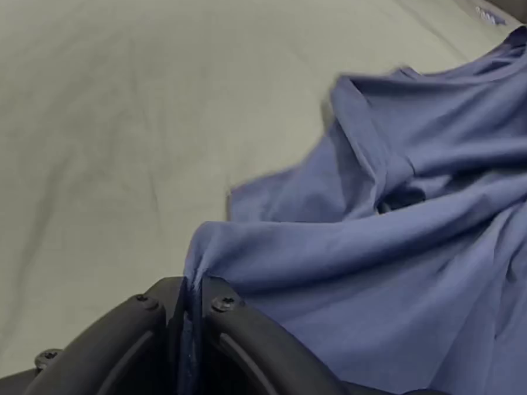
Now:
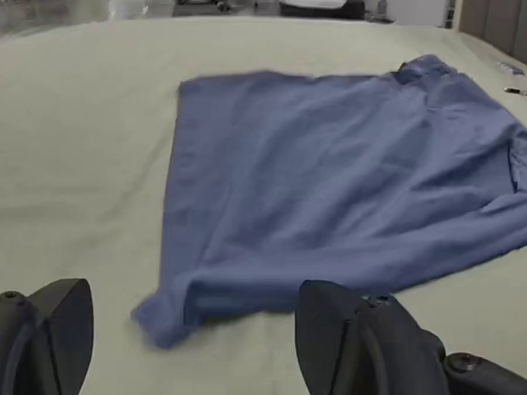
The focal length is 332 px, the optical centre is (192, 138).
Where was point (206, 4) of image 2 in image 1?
out of view
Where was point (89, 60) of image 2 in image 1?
out of view
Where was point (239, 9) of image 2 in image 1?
out of view
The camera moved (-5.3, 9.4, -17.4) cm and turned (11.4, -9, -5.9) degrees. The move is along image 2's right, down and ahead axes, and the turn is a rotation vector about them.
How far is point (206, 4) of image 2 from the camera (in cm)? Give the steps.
Match in image 1: out of view, so can't triangulate
Depth by eye: about 373.6 cm
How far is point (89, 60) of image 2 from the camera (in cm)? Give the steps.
Match in image 1: out of view, so can't triangulate
Depth by eye: about 73.8 cm
